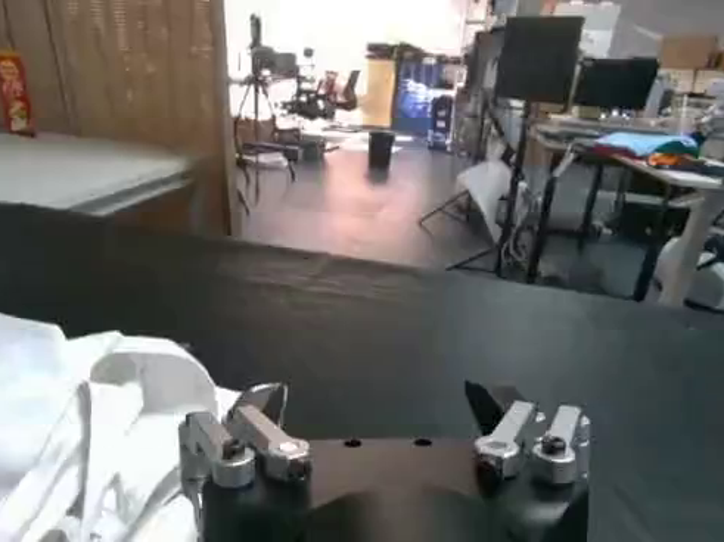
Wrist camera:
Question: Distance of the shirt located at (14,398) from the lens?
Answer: Approximately 0.30 m.

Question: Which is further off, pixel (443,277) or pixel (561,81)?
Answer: It's pixel (561,81).

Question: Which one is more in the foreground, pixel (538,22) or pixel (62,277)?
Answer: Pixel (62,277).

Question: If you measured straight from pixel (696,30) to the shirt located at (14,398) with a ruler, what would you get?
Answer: Roughly 7.80 m in a straight line.

